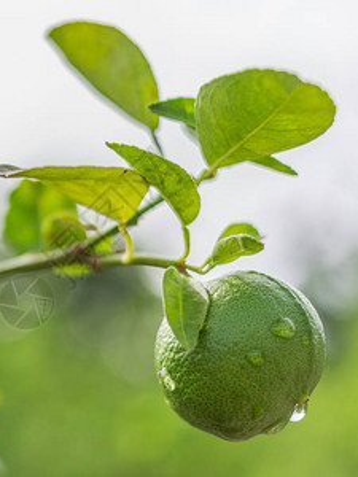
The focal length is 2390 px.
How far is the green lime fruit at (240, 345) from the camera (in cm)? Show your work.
Edge pixels: (153, 356), (326, 356)
Actual span ~ 4.7 cm
Span in the image = 326 - 153 = 173 px
Depth = focal length * actual span / span in the image = 2390 * 4.7 / 173 = 64.9 cm
